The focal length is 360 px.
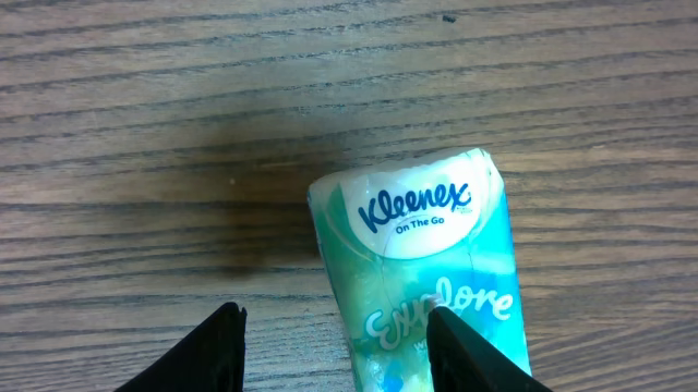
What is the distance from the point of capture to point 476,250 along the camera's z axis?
0.092 m

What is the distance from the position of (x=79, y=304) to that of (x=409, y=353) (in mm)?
102

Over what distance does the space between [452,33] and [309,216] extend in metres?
0.076

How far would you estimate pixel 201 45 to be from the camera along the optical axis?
0.345ft

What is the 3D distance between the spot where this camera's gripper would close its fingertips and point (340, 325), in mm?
31

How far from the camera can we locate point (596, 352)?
14.0 centimetres

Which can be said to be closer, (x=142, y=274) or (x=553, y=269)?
(x=142, y=274)

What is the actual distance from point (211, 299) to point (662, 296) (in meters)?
0.174

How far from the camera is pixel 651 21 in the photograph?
12.5cm

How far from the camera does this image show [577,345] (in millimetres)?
139

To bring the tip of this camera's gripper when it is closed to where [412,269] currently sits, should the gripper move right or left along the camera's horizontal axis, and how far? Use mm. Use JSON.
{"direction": "right", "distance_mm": 17}

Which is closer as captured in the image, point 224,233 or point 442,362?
point 442,362

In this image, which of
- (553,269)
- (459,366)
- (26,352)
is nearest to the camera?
(459,366)

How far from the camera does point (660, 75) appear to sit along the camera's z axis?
12.8cm

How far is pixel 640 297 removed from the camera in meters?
0.140

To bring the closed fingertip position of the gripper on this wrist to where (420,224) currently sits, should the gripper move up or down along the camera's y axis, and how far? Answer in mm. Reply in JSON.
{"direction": "up", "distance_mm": 27}

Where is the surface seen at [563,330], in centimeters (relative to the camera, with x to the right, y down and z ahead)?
(8.5, 5.3, 13.7)

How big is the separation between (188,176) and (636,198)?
162 mm

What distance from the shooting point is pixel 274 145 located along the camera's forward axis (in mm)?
112

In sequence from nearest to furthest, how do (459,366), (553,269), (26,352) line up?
(459,366) < (26,352) < (553,269)

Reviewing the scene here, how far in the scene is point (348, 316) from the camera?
90 mm

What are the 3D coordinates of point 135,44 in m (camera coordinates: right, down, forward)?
(-0.062, -0.044, 0.103)

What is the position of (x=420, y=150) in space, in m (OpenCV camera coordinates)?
(0.025, -0.015, 0.119)

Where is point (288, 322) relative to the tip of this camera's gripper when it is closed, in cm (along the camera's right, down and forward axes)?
(-1.9, 0.9, 2.6)

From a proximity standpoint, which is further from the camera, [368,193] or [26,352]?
[26,352]

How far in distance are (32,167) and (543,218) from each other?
0.551ft

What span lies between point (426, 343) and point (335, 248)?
0.037m
